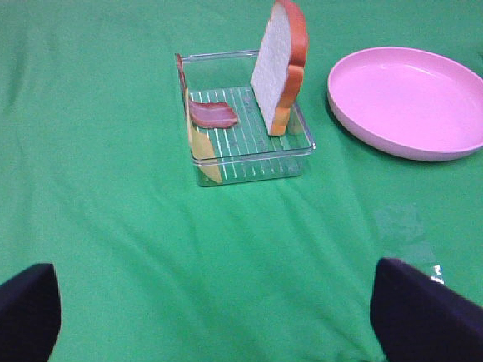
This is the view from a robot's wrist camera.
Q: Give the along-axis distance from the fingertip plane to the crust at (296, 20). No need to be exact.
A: Roughly 36cm.
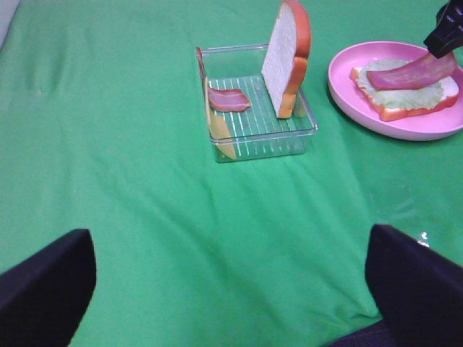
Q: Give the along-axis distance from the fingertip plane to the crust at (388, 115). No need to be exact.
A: Roughly 38cm.
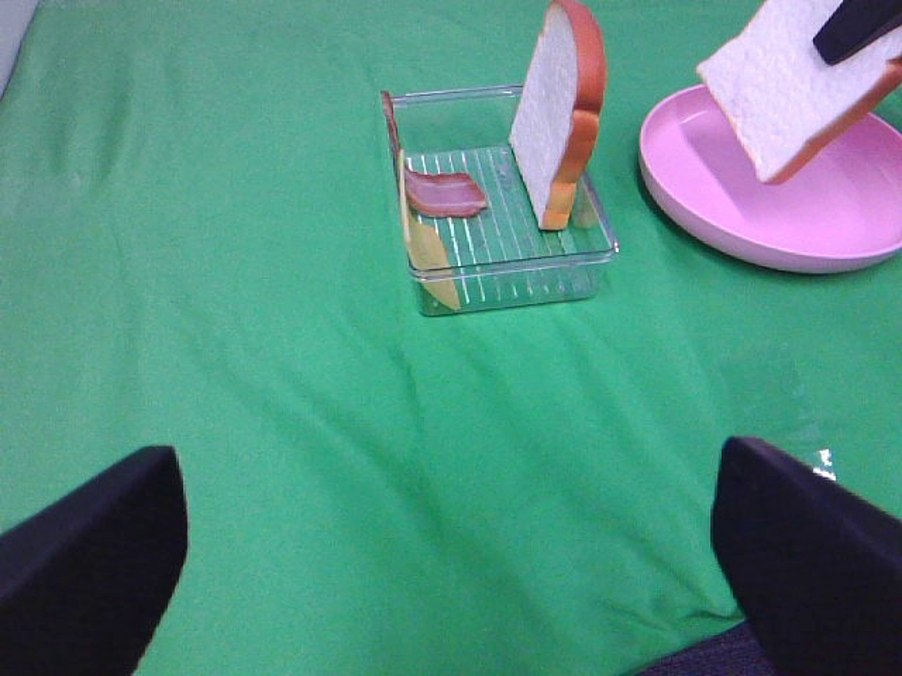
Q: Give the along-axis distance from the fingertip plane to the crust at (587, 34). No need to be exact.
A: Roughly 36cm.
